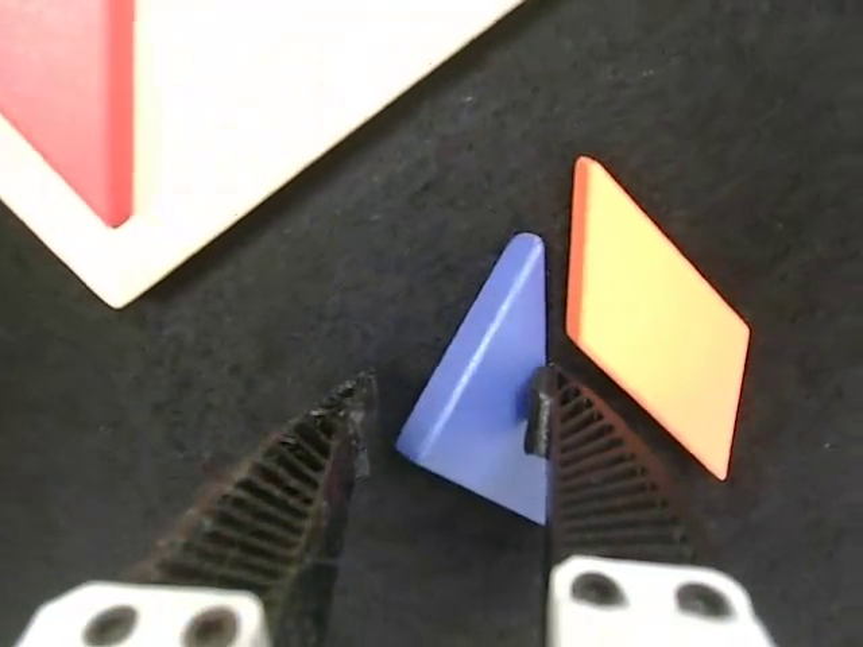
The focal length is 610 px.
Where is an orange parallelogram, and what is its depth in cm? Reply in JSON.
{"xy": [656, 317], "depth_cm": 11.8}
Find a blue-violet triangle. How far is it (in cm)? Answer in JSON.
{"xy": [487, 384], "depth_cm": 12.0}
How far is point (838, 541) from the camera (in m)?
0.149
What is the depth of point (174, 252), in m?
0.108
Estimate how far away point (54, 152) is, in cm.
9.9
